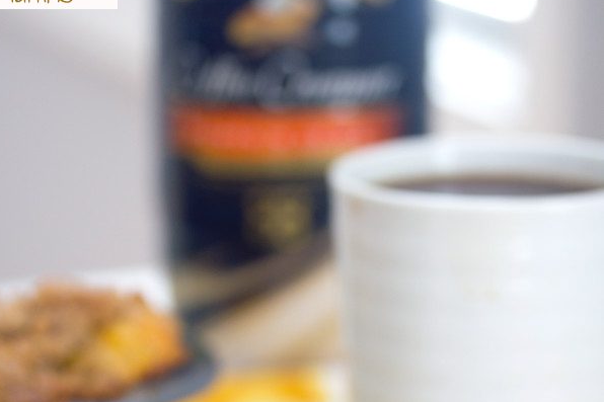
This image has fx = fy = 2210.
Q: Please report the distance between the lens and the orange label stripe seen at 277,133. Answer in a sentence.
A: The camera is 72.3 cm from the orange label stripe seen at 277,133.
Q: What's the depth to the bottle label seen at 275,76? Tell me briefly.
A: Looks like 71.8 cm.
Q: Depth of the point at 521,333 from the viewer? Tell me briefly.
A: Around 59.2 cm.
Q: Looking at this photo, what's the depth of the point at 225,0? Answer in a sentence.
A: Its depth is about 70.7 cm.
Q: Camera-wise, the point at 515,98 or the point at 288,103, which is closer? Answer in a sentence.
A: The closer one is the point at 288,103.
